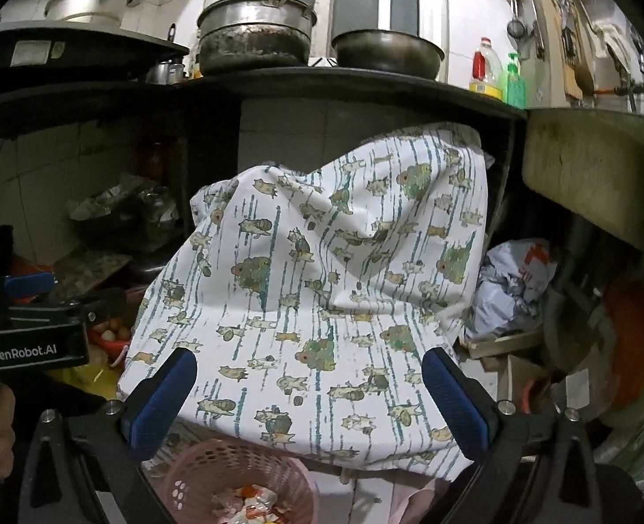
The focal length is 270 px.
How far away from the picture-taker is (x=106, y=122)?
2.033 ft

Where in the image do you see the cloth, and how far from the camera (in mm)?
(310, 260), 463 mm

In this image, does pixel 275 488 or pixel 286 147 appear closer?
pixel 275 488

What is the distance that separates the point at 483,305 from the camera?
563 mm

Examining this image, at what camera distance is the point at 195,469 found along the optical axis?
327 mm

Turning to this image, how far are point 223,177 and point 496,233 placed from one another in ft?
2.77

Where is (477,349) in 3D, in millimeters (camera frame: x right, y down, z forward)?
(414, 226, 600)

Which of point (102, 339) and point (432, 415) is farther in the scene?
point (102, 339)

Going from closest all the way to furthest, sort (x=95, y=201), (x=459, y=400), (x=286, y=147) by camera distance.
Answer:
(x=459, y=400)
(x=95, y=201)
(x=286, y=147)

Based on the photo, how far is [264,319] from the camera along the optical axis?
1.619ft

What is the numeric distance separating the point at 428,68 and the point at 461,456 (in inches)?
27.31

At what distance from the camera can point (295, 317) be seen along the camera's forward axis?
0.51m

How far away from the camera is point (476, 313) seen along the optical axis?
57.6 cm

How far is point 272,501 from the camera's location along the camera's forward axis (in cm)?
40.0

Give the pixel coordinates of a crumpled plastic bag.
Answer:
(513, 277)

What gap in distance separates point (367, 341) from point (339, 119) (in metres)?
0.66

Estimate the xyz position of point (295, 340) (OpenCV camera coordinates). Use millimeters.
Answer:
(-45, 135, 452)

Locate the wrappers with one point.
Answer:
(253, 520)

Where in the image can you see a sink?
[587, 167]

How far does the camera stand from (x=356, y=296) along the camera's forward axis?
52.7 centimetres

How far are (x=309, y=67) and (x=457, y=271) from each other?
1.620 feet
